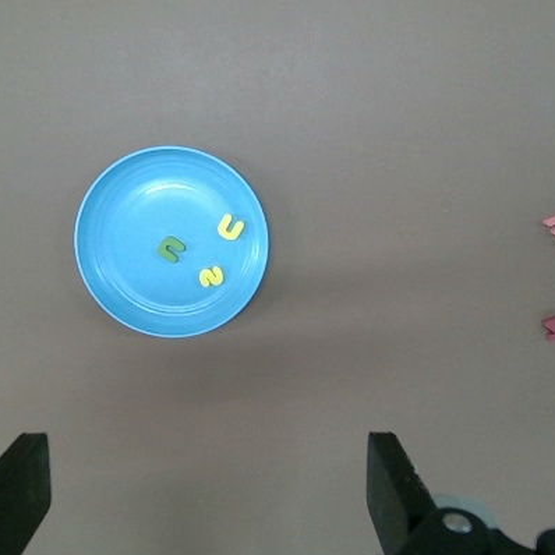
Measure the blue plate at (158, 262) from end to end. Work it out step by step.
Real span: about 19.7 cm
Opposite edges: (85, 198), (258, 285)
Span in pixels = sqrt((258 - 85)^2 + (285 - 198)^2) = 194 px
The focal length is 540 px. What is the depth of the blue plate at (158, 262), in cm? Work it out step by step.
Distance from the camera = focal length * real span / span in pixels = 540 * 19.7 / 194 = 54.8 cm
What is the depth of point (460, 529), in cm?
10.1
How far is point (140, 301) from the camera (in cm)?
57.4
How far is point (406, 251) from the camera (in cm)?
57.6
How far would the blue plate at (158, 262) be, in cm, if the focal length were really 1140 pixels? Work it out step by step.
Distance from the camera = focal length * real span / span in pixels = 1140 * 19.7 / 194 = 115.8 cm
